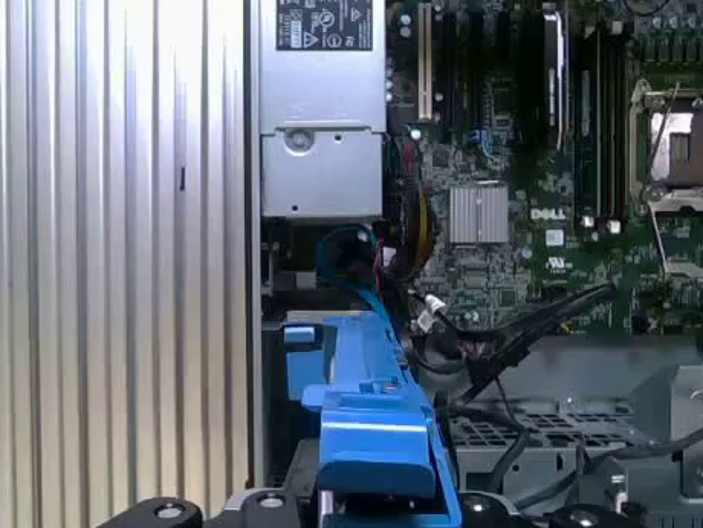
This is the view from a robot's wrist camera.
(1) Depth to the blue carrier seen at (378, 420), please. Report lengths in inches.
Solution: I'd estimate 4.8 in.
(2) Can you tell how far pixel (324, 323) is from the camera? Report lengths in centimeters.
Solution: 29.3 cm from the camera.
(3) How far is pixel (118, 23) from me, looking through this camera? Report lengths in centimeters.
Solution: Depth: 46.9 cm.
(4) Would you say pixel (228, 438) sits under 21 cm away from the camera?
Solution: no
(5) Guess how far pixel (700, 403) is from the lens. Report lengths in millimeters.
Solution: Looks like 395 mm.
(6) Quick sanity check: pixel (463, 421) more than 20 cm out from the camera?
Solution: yes
